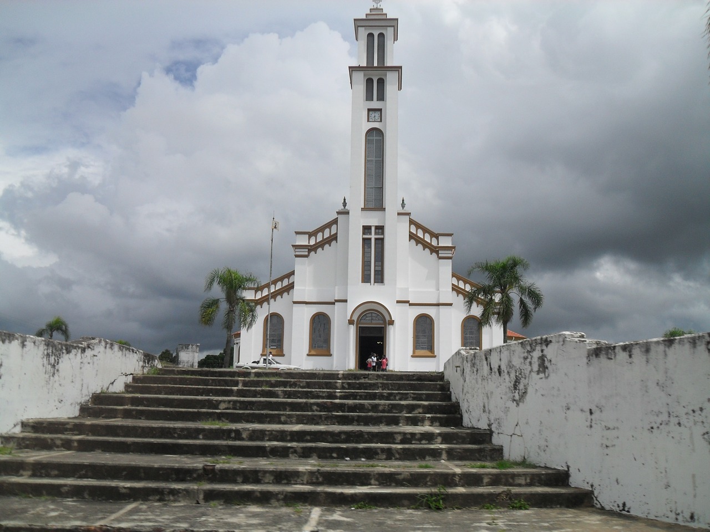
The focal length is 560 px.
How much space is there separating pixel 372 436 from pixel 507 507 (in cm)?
226

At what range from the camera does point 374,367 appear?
24453 mm

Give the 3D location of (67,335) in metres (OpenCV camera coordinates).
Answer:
(-18.49, 4.47, 36.16)

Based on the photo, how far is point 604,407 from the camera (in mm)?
5863

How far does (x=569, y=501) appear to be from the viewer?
19.5 feet

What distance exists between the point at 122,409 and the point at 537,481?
6.12 metres

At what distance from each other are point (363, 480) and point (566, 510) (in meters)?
2.15

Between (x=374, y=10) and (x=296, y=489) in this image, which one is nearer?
(x=296, y=489)

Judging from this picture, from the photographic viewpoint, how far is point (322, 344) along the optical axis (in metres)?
26.8

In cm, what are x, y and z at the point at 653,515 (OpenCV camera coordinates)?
(273, 228, 514)

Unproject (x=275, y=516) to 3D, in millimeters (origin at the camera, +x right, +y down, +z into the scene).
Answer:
(-770, 2438, 5477)

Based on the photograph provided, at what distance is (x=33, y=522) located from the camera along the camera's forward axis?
5039 millimetres

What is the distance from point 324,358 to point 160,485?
20.6 meters

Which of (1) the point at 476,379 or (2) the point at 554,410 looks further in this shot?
(1) the point at 476,379

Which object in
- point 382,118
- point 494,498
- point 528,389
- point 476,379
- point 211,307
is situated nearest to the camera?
point 494,498

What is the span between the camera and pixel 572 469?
6289 millimetres

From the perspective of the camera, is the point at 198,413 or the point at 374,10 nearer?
the point at 198,413

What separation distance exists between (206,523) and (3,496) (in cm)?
247

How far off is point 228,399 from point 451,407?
3645 millimetres

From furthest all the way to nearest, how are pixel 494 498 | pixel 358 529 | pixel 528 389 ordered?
pixel 528 389 > pixel 494 498 > pixel 358 529

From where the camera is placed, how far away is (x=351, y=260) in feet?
88.7

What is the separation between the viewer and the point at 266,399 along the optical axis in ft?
29.8

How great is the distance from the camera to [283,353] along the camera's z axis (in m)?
26.9
